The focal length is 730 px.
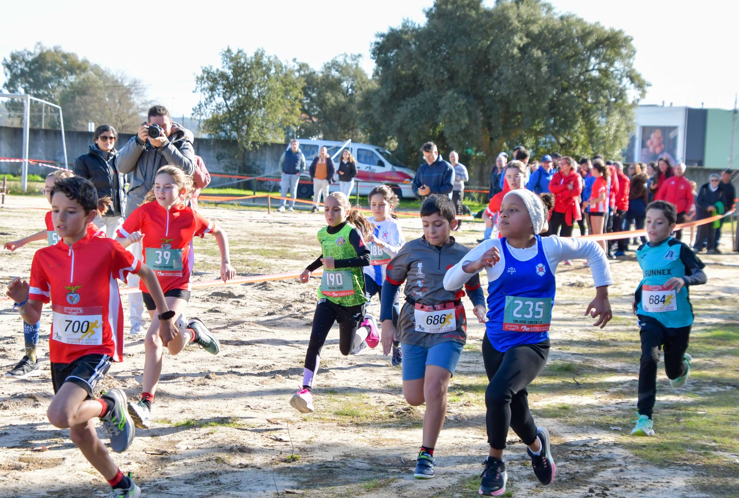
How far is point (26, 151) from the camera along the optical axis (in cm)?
2389

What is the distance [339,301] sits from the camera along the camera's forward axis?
570cm

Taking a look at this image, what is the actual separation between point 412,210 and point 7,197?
13.4 m

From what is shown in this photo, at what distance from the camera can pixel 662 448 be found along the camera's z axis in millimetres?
4793

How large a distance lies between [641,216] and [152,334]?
14.1 meters

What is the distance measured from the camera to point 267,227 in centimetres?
1827

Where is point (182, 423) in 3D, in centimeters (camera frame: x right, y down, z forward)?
(-128, 120, 499)

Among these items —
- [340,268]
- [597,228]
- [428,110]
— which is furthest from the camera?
[428,110]

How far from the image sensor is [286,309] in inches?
360

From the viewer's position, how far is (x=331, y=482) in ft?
13.3

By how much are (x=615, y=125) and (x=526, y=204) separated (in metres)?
32.1

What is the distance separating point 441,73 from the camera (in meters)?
32.8

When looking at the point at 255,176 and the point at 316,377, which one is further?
the point at 255,176

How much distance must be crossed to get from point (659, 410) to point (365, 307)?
2.44m

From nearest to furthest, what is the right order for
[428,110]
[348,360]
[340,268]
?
[340,268], [348,360], [428,110]

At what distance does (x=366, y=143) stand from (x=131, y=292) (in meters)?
36.1

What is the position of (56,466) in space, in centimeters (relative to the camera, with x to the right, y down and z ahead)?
(-179, 124, 416)

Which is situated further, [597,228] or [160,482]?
[597,228]

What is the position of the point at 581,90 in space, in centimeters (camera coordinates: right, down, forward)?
(968, -723, 3319)

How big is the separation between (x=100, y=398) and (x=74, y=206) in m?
1.03

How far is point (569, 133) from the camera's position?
110 feet

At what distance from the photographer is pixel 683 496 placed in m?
3.94

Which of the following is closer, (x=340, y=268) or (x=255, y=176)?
(x=340, y=268)
